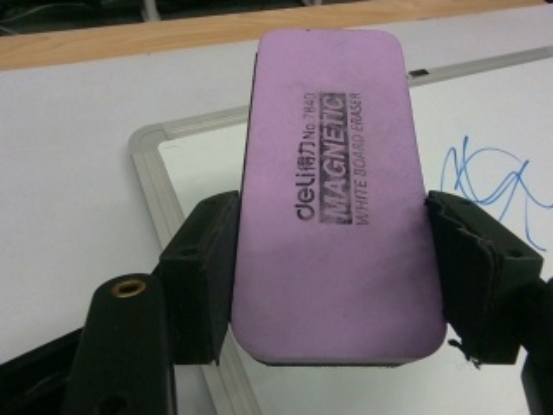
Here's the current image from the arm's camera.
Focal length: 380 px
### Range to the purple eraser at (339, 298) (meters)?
Estimated at 0.085 meters.

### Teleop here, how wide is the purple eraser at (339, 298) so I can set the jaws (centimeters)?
Approximately 4.6 centimeters.

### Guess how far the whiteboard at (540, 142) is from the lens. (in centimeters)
The depth is 29.9 centimeters.

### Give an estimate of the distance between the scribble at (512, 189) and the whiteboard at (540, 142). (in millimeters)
70 millimeters or so.

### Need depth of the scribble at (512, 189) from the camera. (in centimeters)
26.2 centimeters, roughly.

